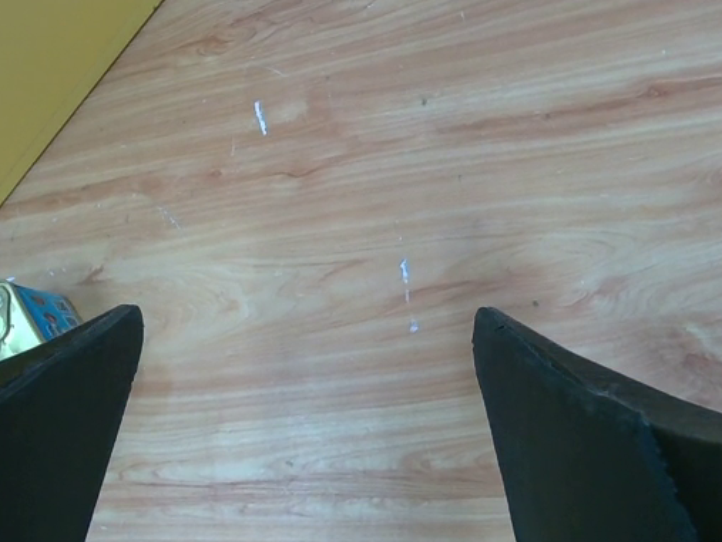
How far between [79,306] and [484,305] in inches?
10.52

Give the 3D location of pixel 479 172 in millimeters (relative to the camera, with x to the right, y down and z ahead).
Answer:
(67, -56, 316)

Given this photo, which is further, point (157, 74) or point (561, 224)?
point (157, 74)

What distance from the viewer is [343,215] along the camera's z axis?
1.088 ft

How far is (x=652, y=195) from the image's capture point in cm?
29.0

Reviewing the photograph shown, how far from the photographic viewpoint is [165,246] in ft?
1.18

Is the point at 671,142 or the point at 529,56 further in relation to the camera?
the point at 529,56

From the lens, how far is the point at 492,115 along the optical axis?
1.049 feet

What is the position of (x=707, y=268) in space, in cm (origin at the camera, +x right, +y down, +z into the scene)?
(16.8, -0.2, 27.7)

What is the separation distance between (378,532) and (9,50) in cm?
36.6

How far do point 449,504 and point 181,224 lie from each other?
0.764ft

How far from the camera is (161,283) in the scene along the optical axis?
1.164ft

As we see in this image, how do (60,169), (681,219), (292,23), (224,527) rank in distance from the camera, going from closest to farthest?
1. (681,219)
2. (224,527)
3. (292,23)
4. (60,169)

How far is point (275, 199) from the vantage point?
1.132 feet

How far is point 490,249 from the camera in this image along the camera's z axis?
30.5cm

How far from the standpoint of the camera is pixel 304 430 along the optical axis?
0.31 meters

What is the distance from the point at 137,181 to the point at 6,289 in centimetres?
10.8

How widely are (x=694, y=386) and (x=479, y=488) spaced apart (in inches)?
4.44

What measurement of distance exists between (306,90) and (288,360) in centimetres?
17.3

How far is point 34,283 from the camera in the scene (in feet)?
1.25

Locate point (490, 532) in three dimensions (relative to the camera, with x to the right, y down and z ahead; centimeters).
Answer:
(6.3, 12.8, 27.9)

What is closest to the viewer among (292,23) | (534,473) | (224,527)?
(534,473)
